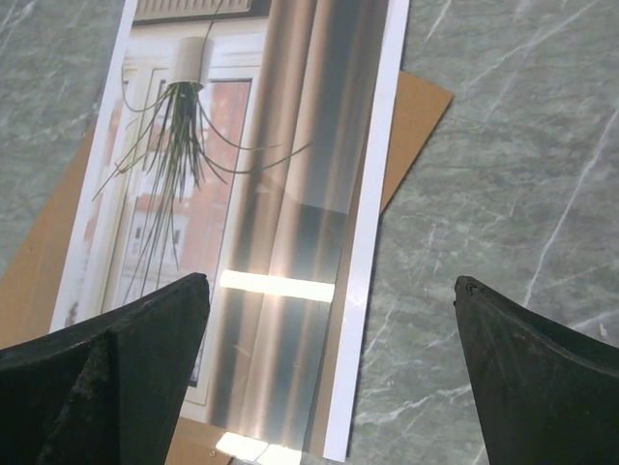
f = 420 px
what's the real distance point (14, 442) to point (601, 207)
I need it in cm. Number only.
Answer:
31.2
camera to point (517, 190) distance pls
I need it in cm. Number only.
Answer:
28.3
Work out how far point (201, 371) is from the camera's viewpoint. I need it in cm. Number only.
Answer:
34.7
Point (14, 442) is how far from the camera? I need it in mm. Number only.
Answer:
68
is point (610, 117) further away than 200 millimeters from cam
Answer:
Yes.
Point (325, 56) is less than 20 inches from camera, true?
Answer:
Yes.
